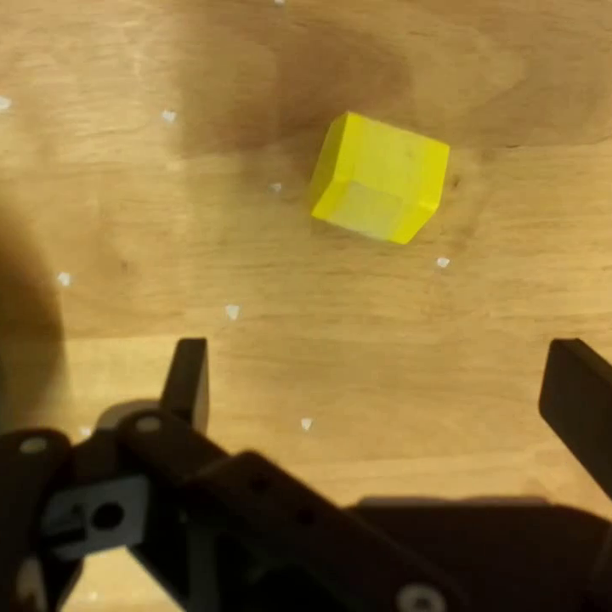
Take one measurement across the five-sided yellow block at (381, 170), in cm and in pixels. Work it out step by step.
Actual size ≈ 4.1 cm
Edges: (361, 234), (396, 127)
Size in the image = √((396 − 361)² + (234 − 127)²) = 113 px
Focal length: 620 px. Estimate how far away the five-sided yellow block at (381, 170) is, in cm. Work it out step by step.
Depth = focal length × actual size / size in the image = 620 × 4.1 / 113 = 22.5 cm
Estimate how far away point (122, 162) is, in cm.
24.8
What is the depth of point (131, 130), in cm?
24.4
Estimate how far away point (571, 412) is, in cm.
14.8
